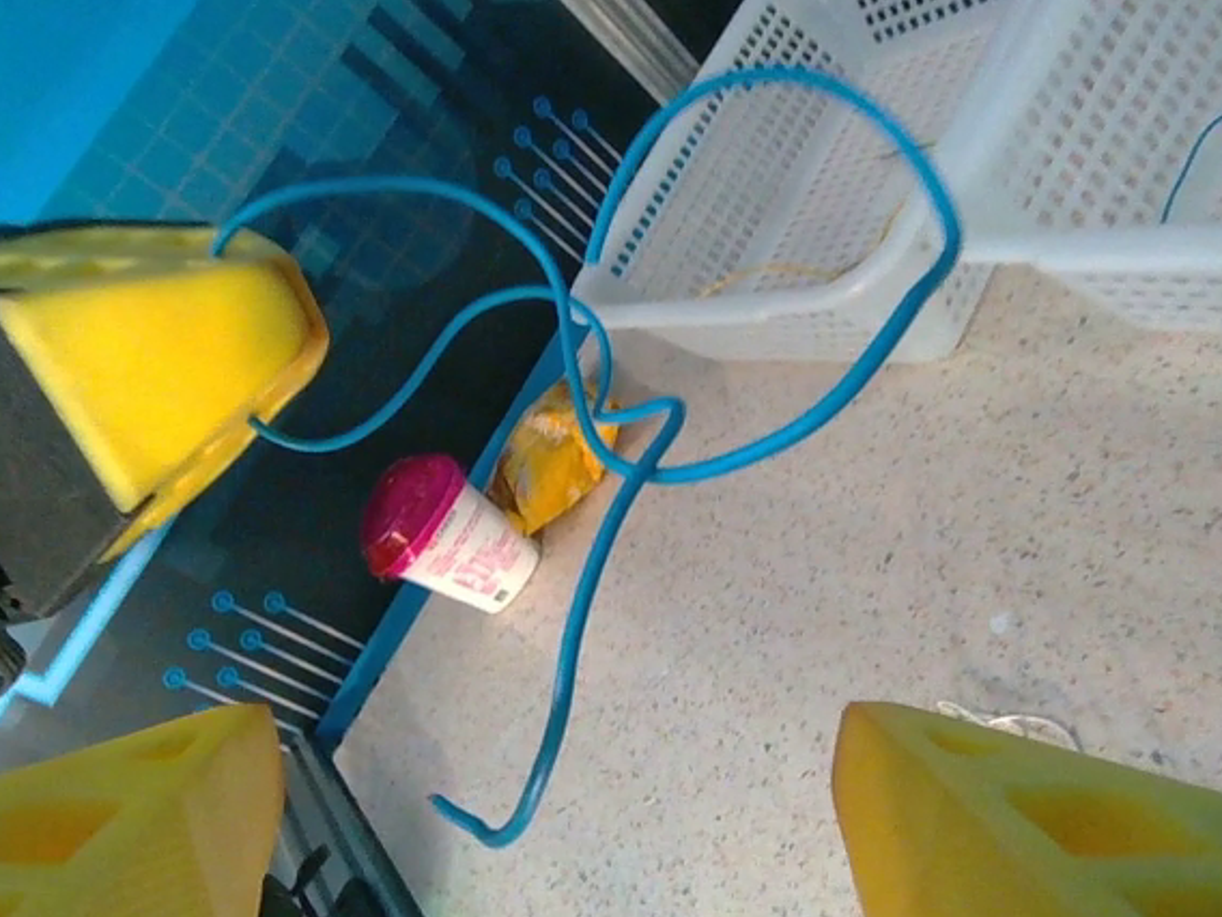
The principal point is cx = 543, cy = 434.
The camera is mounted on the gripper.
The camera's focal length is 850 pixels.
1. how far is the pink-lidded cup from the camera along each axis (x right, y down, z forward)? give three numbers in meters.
-0.073, 0.065, 0.560
